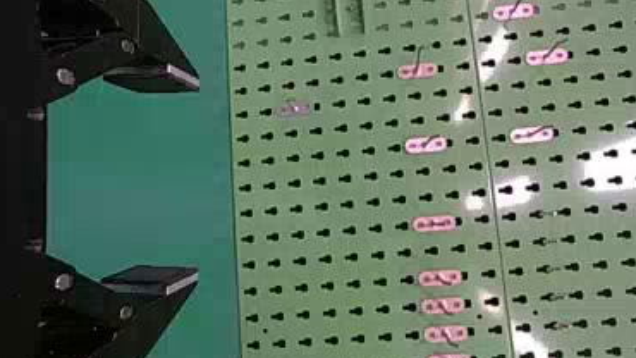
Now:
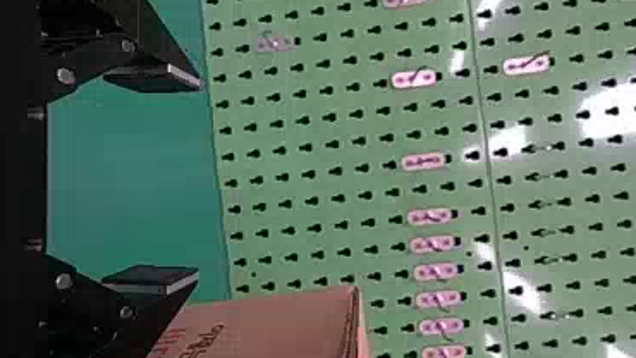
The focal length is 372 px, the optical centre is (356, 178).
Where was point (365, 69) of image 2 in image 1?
[380, 134]
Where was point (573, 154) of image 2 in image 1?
[579, 220]
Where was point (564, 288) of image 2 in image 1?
[575, 354]
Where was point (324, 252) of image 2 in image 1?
[335, 310]
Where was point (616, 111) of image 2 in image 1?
[619, 179]
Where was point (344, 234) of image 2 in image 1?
[356, 293]
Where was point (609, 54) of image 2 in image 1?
[610, 127]
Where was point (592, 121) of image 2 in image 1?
[596, 188]
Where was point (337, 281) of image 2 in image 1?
[348, 341]
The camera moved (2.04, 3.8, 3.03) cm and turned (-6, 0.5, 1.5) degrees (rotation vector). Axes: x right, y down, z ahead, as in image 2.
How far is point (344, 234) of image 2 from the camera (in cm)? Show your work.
Match in image 1: (356, 293)
Lens distortion: small
Corrected for the turn = (356, 293) rotated by (6, -0.5, -1.5) degrees = (355, 252)
Shift in y = 252 - 234 = 18 px
Pixels from centre = 252 - 178 = 74 px
Depth = (focal length * move down - pixels from centre * move ahead) / shift = (372 * 3.8 - 74 * 3.03) / 18 = (1413.6 - 224.22) / 18 = 1189.38 / 18 = 66.1 cm
